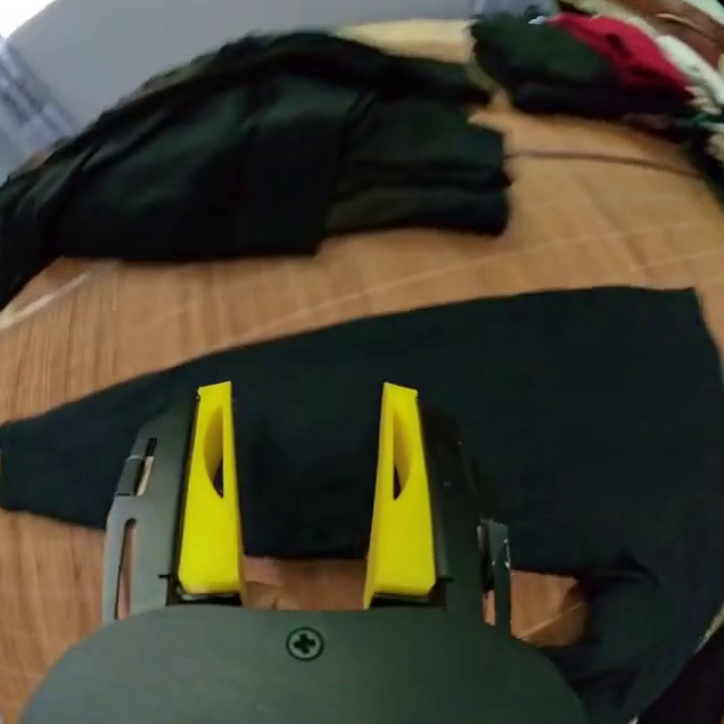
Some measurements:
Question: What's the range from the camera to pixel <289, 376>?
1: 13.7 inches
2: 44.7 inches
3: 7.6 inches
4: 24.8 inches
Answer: 1

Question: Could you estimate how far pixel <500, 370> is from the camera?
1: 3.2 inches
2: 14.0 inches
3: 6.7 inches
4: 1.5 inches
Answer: 2

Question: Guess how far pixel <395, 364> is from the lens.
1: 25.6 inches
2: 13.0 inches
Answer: 2

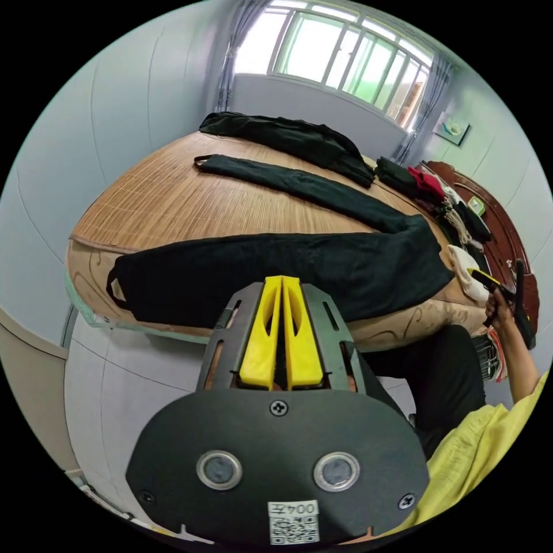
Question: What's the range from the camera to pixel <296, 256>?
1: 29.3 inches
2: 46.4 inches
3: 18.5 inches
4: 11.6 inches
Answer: 4

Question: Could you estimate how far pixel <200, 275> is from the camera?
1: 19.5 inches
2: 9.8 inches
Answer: 2

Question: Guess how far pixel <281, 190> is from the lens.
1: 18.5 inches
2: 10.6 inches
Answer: 1

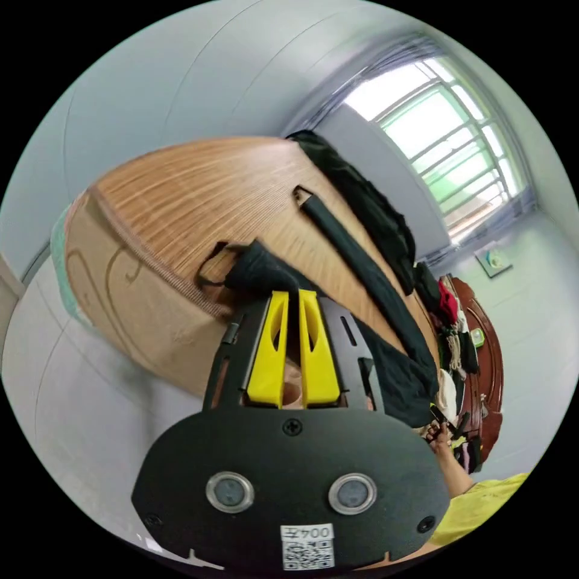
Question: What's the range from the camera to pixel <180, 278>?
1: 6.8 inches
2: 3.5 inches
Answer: 1

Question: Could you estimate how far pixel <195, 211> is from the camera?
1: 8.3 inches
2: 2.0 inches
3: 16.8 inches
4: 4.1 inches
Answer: 1

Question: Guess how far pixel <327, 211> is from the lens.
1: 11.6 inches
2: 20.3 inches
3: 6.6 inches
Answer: 2

